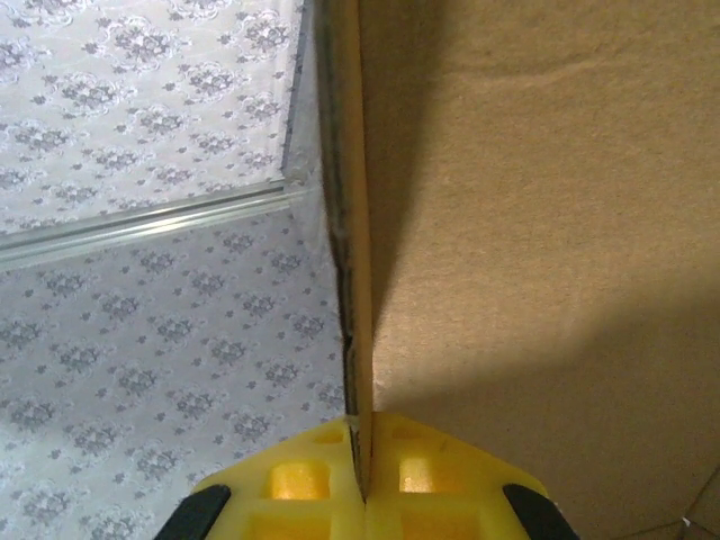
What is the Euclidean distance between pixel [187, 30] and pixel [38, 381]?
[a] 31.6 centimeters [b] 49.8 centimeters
[b]

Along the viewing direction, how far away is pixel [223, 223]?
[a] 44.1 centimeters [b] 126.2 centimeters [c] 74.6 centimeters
[c]

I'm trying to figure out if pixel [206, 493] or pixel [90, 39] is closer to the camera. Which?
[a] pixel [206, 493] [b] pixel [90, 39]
[a]

